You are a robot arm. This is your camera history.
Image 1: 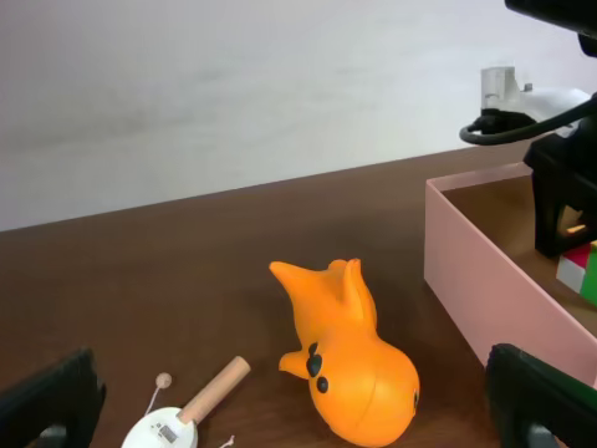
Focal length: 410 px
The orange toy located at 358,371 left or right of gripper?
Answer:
Right.
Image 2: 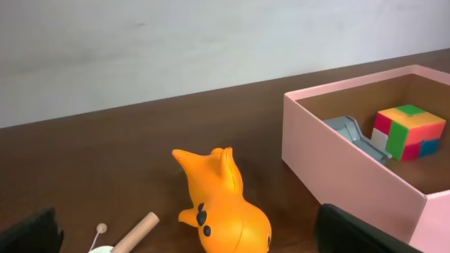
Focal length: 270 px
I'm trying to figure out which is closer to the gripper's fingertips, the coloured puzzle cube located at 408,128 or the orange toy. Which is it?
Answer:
The orange toy.
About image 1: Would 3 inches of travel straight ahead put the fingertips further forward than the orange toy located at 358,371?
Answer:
No.
